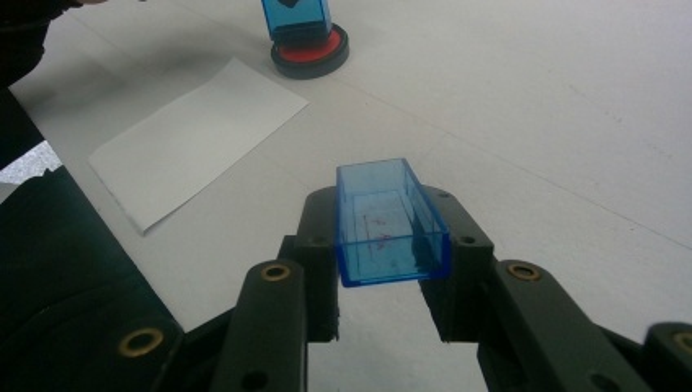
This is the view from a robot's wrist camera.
I want to know how far point column 482, row 226 is from the camera. Measure in inches.
About 7.8 inches

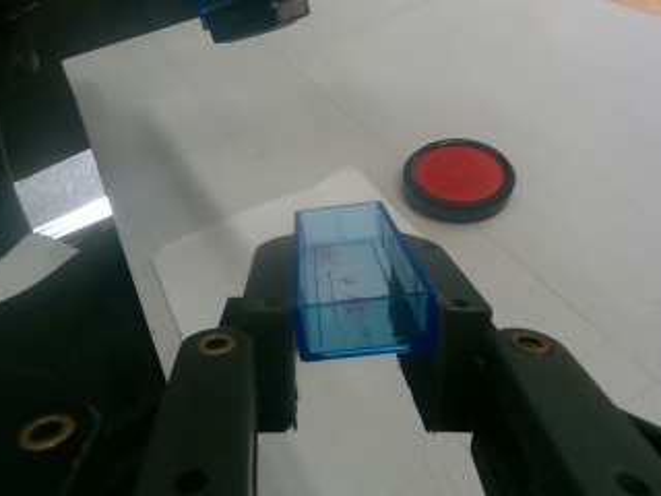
I want to know how far point column 302, row 67 is from the camera. Measure in inches.
About 16.6 inches

